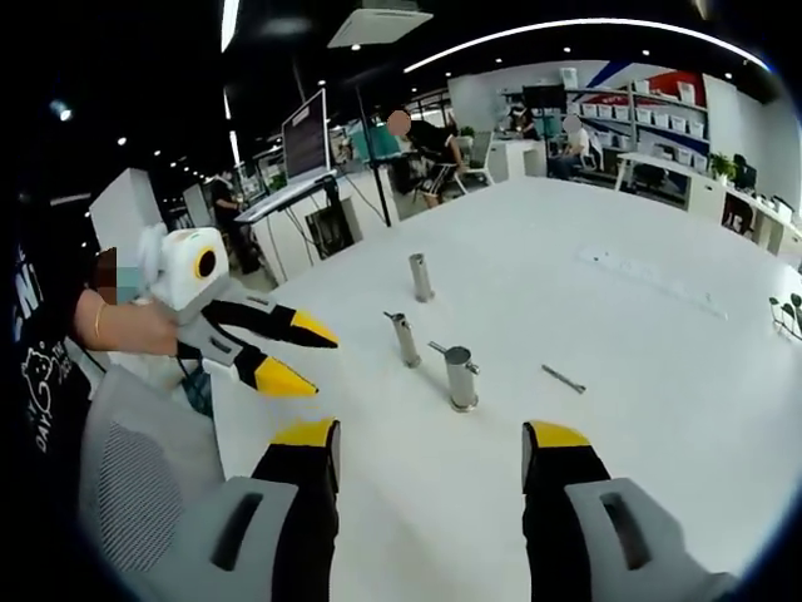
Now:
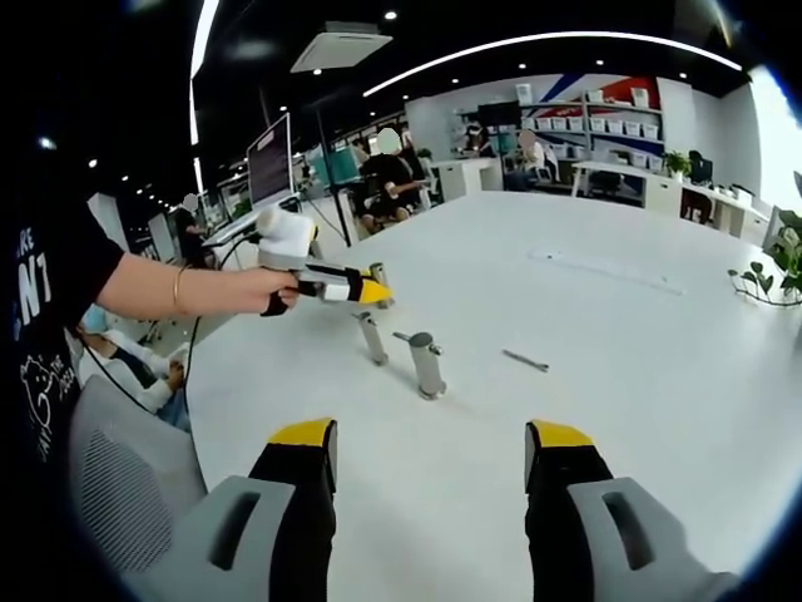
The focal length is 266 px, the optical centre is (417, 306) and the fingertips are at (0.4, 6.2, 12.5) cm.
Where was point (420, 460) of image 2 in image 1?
[442, 475]
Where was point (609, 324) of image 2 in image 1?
[649, 344]
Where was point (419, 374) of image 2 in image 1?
[451, 385]
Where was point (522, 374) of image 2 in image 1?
[559, 393]
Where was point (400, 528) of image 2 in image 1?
[410, 537]
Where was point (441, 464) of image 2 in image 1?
[463, 482]
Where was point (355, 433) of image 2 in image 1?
[378, 436]
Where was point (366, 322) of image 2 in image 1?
[400, 325]
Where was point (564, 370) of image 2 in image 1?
[600, 390]
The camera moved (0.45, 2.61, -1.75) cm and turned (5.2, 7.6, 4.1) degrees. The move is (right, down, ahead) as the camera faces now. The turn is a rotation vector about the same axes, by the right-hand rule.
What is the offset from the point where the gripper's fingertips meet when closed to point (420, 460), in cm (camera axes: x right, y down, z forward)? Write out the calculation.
Same point in image 1: (442, 475)
Lens distortion: too large to triangulate
Depth ≈ 18.4 cm
Right of the camera ≈ 0.2 cm
Down from the camera ≈ 12.1 cm
Offset = (right, down, depth) − fingertips = (0.2, 12.1, 18.4) − (0.4, 6.2, 12.5) = (-0.2, 5.9, 5.9) cm
Between the fingers? no
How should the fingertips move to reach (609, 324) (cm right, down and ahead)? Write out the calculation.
Same point in image 1: (649, 344)
Lens distortion: too large to triangulate
Depth ≈ 26.0 cm
Right of the camera ≈ 23.1 cm
Down from the camera ≈ 2.1 cm
Offset = (right, down, depth) − fingertips = (23.1, 2.1, 26.0) − (0.4, 6.2, 12.5) = (22.7, -4.1, 13.5) cm
Between the fingers? no
